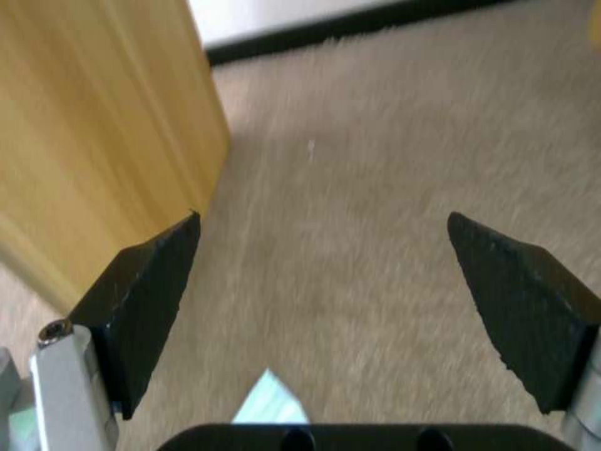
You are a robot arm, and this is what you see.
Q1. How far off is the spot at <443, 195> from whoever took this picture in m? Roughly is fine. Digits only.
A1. 0.46

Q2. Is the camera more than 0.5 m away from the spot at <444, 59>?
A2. Yep

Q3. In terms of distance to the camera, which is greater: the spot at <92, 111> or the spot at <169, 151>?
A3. spot at <169, 151>

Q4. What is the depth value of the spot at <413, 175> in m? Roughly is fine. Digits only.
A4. 0.49

